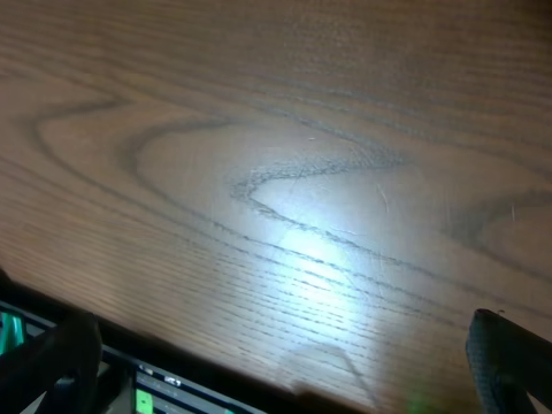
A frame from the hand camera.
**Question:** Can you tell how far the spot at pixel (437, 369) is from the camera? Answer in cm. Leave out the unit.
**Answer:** 24.7

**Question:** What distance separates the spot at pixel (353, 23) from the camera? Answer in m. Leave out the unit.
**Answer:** 0.205

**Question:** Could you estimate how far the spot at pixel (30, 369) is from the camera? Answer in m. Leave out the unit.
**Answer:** 0.071

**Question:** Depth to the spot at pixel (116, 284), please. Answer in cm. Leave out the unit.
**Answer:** 32.4

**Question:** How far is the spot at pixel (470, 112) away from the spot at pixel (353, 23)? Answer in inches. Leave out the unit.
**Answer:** 3.2

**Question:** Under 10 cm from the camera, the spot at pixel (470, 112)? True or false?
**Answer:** false

